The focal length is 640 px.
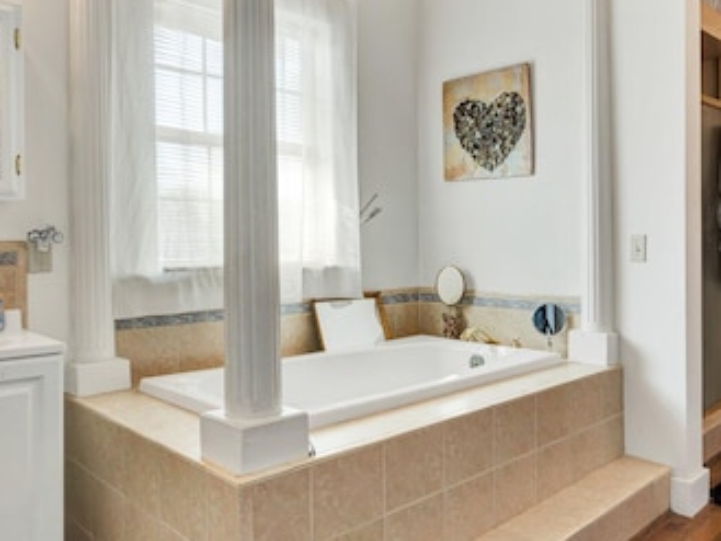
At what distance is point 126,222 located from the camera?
98.4 inches

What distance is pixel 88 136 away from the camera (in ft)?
7.64

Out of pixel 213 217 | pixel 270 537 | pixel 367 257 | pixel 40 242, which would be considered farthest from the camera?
pixel 367 257

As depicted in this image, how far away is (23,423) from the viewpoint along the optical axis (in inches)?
73.5

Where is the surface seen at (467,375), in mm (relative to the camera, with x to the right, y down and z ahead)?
(413, 396, 2422)

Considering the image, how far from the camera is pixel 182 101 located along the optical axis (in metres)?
2.63

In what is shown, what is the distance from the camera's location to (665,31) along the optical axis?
254 centimetres

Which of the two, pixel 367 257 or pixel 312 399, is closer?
pixel 312 399

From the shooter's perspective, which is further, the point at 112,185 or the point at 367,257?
the point at 367,257

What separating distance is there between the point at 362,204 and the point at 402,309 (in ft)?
2.08

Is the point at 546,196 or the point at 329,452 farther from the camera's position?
the point at 546,196

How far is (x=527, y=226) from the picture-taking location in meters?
3.17

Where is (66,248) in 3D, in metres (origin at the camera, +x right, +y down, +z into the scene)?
(-1.06, -0.08, 2.38)

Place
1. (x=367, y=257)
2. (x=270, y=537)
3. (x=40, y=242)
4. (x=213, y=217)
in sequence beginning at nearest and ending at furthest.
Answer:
(x=270, y=537)
(x=40, y=242)
(x=213, y=217)
(x=367, y=257)

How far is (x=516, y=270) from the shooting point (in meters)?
3.22

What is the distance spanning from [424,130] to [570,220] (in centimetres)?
106

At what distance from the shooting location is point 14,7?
212cm

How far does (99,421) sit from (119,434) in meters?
0.15

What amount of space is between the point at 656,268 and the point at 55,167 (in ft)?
7.86

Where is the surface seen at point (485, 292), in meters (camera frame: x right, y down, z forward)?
(0.67, 0.11, 3.36)

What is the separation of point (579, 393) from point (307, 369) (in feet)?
3.77

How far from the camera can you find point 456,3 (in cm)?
344

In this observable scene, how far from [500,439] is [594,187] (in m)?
1.20
